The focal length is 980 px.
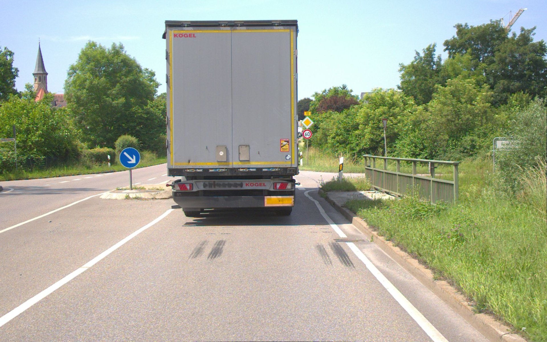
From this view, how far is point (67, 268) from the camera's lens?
12.5 metres

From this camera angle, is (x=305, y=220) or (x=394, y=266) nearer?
(x=394, y=266)

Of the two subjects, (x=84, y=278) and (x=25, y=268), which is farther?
(x=25, y=268)

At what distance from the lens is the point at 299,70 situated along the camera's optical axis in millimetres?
18373

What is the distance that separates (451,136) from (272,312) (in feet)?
158

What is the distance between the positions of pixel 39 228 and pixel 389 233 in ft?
22.3

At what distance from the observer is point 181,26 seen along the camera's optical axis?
1827 centimetres

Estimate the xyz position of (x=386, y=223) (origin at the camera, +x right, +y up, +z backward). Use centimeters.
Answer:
(192, -93, -1626)

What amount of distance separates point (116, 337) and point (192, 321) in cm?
92

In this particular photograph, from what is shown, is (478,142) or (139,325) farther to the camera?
(478,142)

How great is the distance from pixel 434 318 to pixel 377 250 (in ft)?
18.5

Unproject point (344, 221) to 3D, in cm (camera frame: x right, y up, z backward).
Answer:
(149, -108, -1983)

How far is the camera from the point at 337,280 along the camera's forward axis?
1159 cm

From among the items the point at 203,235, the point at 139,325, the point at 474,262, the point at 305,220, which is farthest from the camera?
the point at 305,220

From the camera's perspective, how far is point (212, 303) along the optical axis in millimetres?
9697

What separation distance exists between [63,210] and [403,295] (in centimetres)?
1406

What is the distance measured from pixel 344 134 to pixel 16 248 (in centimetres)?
5893

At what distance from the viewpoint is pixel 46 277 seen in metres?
11.5

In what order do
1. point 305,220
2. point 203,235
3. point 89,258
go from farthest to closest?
point 305,220 > point 203,235 > point 89,258

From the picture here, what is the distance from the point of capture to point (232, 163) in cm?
1843

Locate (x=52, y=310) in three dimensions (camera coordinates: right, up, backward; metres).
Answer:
(-2.07, -1.35, -9.24)

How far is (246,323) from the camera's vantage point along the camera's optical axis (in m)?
8.68

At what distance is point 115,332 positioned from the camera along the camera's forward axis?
8155 millimetres
